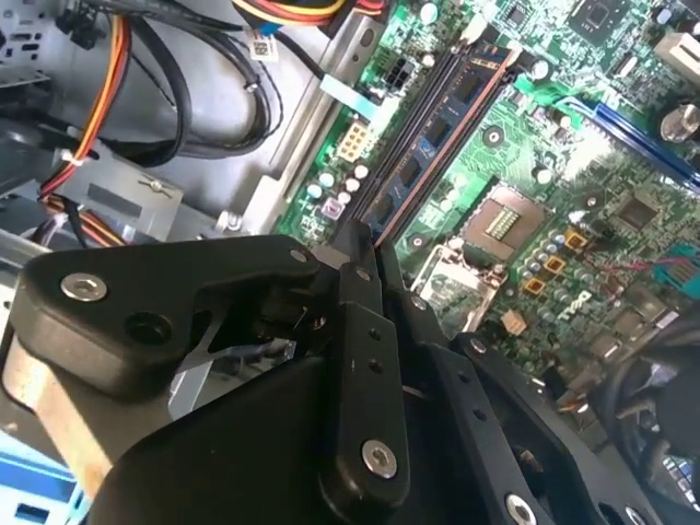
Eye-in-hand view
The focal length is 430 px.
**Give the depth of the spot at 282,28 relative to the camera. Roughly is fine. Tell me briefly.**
About 23 centimetres from the camera.

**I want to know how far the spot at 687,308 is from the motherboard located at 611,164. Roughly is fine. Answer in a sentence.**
It's about 9 centimetres.

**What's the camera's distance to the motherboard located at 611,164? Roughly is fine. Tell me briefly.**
24 centimetres from the camera.

